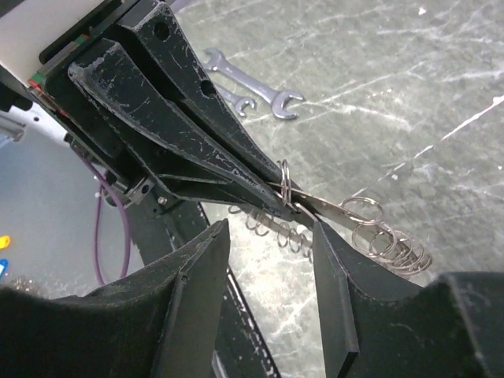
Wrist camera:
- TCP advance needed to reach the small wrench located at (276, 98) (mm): 364
